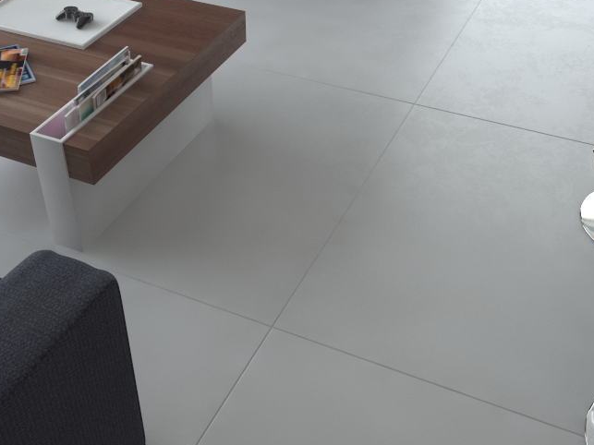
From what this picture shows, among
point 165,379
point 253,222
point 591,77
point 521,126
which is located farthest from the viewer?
point 591,77

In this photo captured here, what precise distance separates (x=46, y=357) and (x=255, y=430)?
24.1 inches

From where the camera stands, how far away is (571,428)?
1.71 metres

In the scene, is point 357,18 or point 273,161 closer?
point 273,161

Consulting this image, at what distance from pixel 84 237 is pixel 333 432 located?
2.72 feet

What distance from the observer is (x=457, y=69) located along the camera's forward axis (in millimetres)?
2836

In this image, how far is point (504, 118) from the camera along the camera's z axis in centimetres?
260

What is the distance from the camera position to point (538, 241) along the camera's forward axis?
2.15 metres

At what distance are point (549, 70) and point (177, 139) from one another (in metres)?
1.32

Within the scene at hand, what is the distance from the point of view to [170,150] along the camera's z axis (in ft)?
7.80

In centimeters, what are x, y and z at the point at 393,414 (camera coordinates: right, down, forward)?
(20, 40, 172)

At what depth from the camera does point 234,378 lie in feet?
5.86

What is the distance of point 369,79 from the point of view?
278 centimetres

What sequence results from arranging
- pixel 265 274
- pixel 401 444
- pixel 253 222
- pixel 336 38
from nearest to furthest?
pixel 401 444 → pixel 265 274 → pixel 253 222 → pixel 336 38

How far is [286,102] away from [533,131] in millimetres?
779

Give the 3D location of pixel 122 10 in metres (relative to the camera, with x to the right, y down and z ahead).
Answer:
(-0.52, -0.63, 2.40)

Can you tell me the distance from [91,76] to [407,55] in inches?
51.6

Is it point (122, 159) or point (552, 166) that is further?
point (552, 166)

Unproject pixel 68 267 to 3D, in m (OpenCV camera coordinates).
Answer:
(-0.37, 0.07, 1.32)

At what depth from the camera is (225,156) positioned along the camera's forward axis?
2426 millimetres

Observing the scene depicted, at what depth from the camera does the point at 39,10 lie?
2401mm

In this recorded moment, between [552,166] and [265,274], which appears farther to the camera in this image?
[552,166]

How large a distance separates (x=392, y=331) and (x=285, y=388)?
0.97 feet
